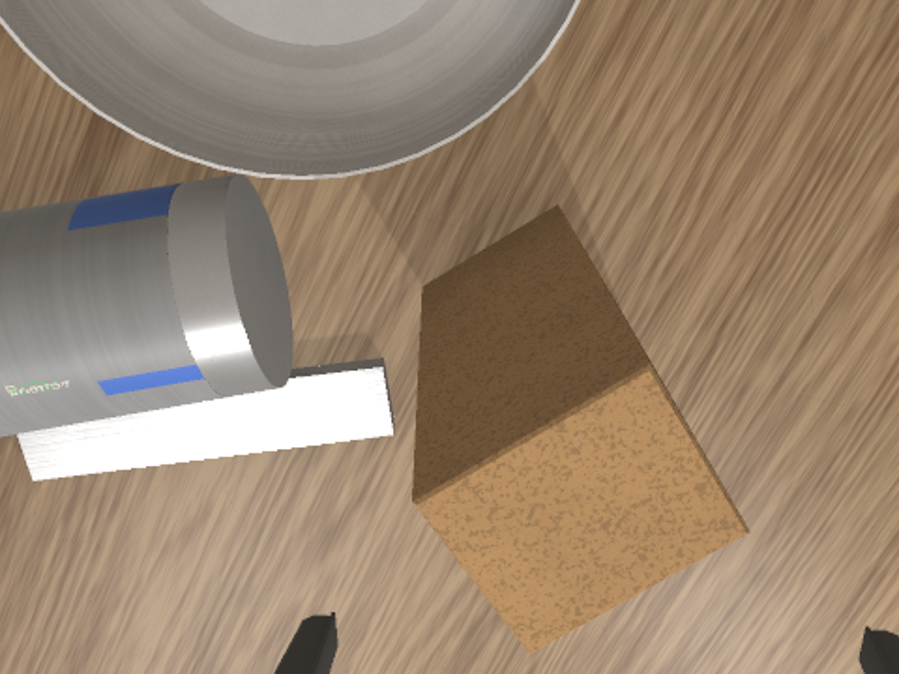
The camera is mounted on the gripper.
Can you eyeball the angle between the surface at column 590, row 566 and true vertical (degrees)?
90
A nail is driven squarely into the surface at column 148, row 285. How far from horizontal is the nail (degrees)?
67
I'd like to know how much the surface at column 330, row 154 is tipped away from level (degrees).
72
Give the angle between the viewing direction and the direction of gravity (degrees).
21
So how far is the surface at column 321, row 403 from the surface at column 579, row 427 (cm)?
15.5
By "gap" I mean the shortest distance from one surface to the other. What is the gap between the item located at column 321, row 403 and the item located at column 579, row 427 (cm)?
2.5
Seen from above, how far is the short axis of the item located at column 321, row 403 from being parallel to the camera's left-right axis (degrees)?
85
